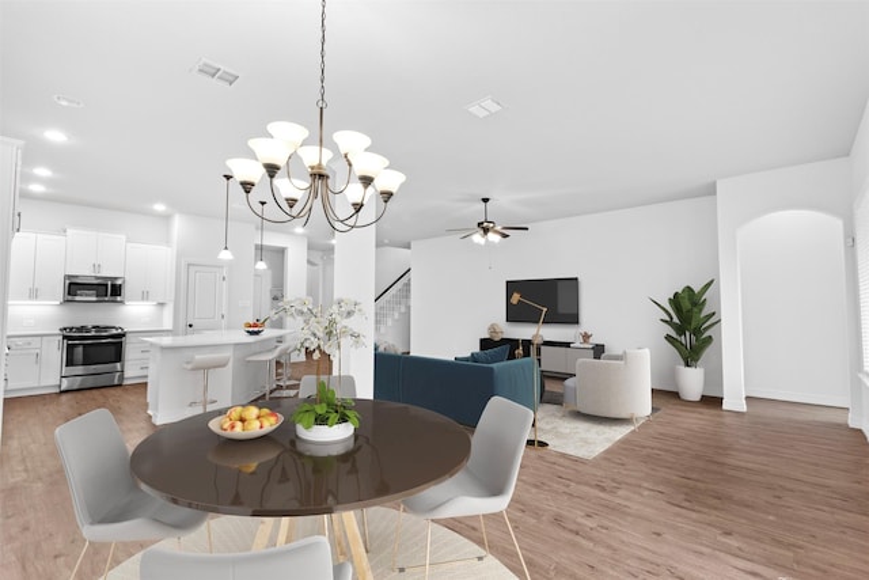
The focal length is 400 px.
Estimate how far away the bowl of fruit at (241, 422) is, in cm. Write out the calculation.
Opposite edges: (208, 424), (283, 420)
True size ~ 32.7 cm
Apparent size = sqrt((283 - 208)**2 + (424 - 420)**2) = 75 px
Depth = focal length * true size / apparent size = 400 * 32.7 / 75 = 174.4 cm
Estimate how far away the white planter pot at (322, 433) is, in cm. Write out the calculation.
Opposite edges: (295, 434), (354, 431)
True size ~ 24.8 cm
Apparent size = sqrt((354 - 295)**2 + (434 - 431)**2) = 59 px
Depth = focal length * true size / apparent size = 400 * 24.8 / 59 = 168.1 cm
